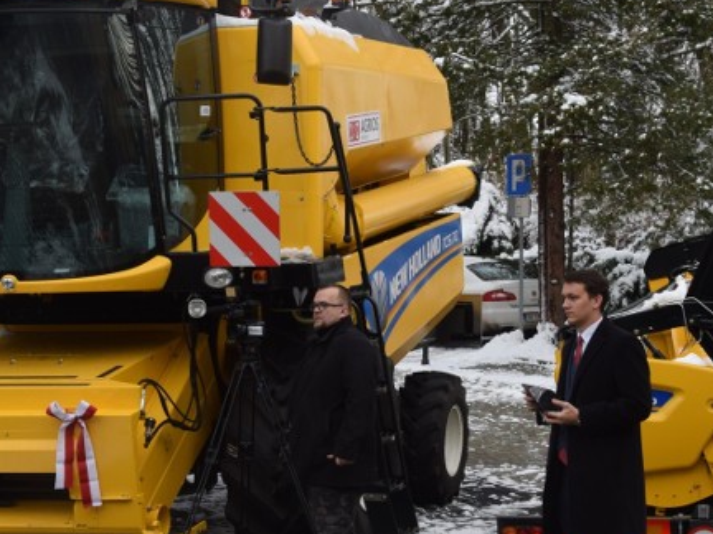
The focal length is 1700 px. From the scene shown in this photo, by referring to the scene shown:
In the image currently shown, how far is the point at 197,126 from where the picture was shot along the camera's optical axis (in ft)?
32.2

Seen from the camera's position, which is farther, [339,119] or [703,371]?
[339,119]

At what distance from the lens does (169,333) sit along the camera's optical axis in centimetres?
989

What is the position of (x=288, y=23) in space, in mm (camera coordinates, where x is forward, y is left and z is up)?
(8851, 355, 1264)

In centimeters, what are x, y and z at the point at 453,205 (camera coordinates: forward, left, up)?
(1375, -78, 50)

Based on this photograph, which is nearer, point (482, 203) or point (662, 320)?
point (662, 320)

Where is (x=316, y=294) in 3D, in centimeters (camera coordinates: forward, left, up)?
(902, 21, -14)

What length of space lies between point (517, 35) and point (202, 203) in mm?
16071

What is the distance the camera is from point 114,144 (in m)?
9.31

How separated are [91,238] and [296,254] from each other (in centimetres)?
118

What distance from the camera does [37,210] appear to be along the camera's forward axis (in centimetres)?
935

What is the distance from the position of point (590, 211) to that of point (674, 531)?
2103cm

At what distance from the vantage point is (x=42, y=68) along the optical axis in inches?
367

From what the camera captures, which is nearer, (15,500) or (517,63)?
(15,500)

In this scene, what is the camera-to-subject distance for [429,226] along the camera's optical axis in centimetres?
1299

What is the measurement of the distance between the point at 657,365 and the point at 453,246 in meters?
4.80

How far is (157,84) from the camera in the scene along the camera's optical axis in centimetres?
945

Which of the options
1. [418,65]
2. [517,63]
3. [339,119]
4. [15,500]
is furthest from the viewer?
[517,63]

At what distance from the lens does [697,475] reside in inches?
359

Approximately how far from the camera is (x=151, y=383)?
9042 mm

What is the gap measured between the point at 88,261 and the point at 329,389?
159cm

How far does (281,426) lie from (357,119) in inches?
111

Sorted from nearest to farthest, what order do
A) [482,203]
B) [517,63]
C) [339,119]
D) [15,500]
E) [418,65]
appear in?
[15,500] → [339,119] → [418,65] → [517,63] → [482,203]
